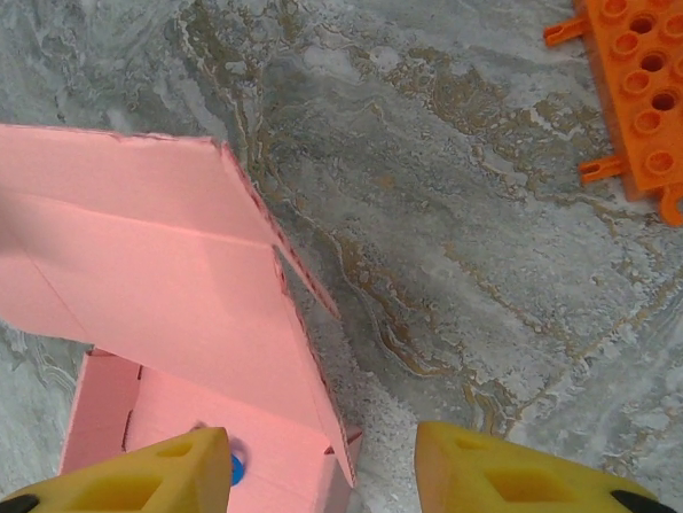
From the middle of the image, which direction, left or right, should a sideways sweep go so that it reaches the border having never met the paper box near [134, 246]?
right
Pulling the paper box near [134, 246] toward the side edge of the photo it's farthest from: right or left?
right
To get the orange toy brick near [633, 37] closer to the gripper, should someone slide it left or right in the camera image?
left
